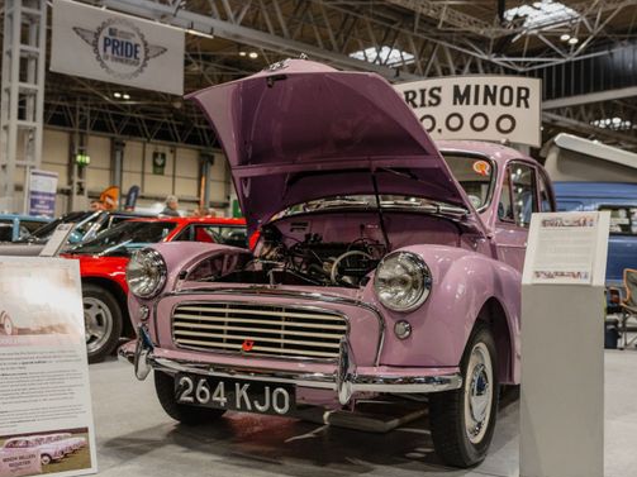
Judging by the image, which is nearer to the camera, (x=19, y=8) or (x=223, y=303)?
(x=223, y=303)

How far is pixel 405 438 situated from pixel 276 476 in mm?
918

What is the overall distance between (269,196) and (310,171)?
0.40 metres

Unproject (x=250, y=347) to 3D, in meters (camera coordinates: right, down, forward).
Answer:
(-0.30, 0.48, 3.11)

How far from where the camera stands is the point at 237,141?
404cm

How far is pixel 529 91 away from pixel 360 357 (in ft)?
14.6

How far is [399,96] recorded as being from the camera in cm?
319

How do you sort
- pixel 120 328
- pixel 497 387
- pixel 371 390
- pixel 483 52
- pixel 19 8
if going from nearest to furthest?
1. pixel 371 390
2. pixel 497 387
3. pixel 120 328
4. pixel 19 8
5. pixel 483 52

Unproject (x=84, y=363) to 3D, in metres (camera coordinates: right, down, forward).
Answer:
(-1.00, 0.53, 3.04)

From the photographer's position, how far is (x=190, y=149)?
3407 cm

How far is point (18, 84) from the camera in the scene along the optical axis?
13.3m

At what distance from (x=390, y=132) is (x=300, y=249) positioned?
0.92 metres

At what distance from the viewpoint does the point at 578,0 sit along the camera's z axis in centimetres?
1669

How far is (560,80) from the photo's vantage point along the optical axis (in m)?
21.2

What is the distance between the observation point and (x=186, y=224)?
6698 millimetres

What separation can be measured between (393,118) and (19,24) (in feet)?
39.5

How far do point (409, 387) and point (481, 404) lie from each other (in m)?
0.66

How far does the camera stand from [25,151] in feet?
44.4

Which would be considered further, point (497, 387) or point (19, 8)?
point (19, 8)

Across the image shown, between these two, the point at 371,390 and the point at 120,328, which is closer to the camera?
the point at 371,390

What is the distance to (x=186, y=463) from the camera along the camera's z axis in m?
3.24

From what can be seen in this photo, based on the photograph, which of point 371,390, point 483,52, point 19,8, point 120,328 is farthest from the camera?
point 483,52

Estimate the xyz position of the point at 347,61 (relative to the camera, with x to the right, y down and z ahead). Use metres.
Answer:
(0.75, -4.49, 17.81)
